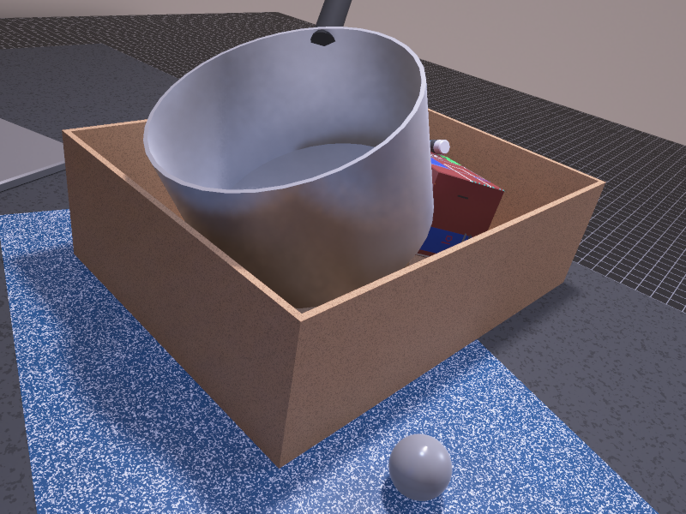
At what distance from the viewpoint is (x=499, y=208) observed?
662 millimetres

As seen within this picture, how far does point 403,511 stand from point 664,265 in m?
2.509

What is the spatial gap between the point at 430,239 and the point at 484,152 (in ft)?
0.672

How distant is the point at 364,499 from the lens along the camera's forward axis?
1.196ft

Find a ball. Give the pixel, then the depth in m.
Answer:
(420, 467), 0.349 m

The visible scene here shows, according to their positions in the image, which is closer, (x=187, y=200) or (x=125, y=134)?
(x=187, y=200)

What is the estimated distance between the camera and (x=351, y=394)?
1.302 feet

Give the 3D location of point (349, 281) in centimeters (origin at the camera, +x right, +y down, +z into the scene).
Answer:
(0.5, 1.7, 40.9)

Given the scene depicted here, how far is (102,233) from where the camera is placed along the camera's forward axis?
477mm

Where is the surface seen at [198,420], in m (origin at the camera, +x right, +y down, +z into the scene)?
(-0.098, 0.111, 0.397)

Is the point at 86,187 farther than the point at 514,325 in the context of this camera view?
No

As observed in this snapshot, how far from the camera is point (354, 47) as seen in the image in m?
0.466

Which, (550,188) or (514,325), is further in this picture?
(550,188)

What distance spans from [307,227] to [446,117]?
376 mm

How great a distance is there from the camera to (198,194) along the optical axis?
14.05 inches

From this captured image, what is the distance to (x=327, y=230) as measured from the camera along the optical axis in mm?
368

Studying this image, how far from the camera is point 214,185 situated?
50.9 cm

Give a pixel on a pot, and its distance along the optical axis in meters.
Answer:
(297, 134), 0.540 meters

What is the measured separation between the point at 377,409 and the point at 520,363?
0.486ft
